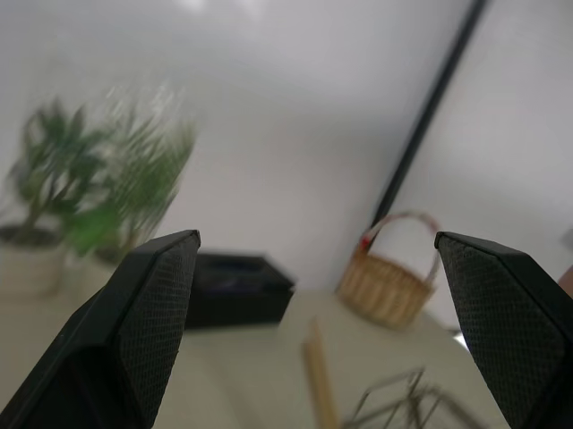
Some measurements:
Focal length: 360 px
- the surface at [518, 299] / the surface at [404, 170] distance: 98.4cm
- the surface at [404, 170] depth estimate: 99.6cm
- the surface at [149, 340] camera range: 6.9cm
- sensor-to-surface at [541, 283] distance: 6.8cm
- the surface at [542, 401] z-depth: 6.2cm
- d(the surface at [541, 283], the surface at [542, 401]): 2.1cm
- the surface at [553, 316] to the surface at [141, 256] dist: 7.9cm
